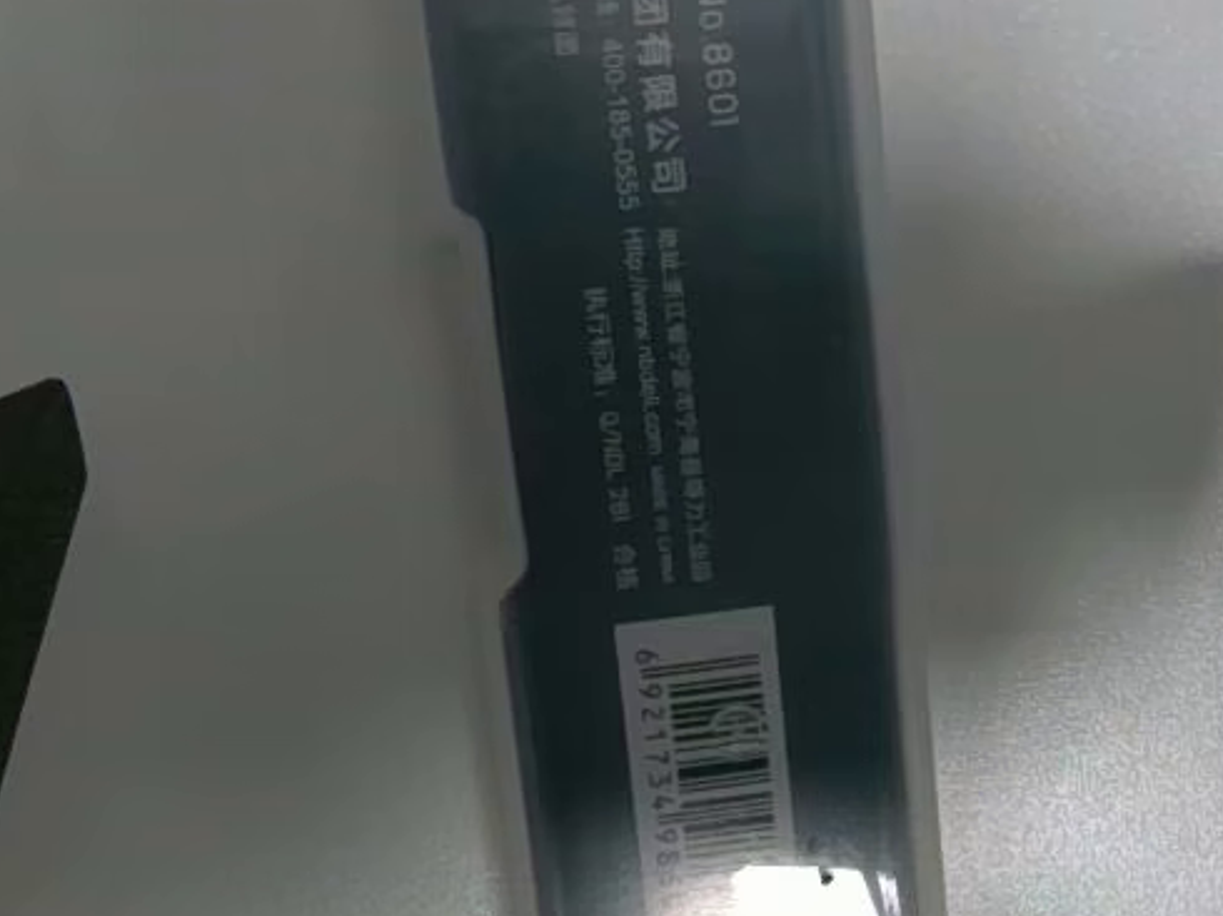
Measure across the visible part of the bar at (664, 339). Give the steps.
Actual span: about 3.0 cm
Endpoints: (494, 357), (872, 319)
Span in pixels = sqrt((872 - 494)^2 + (357 - 319)^2) = 380 px
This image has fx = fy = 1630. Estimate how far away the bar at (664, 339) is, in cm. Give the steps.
Depth = focal length * actual span / span in pixels = 1630 * 3.0 / 380 = 12.9 cm
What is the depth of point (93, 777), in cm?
15.2
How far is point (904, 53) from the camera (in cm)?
14.1
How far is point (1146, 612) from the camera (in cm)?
15.0
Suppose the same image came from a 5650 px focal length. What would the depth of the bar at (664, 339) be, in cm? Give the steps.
Depth = focal length * actual span / span in pixels = 5650 * 3.0 / 380 = 44.6 cm
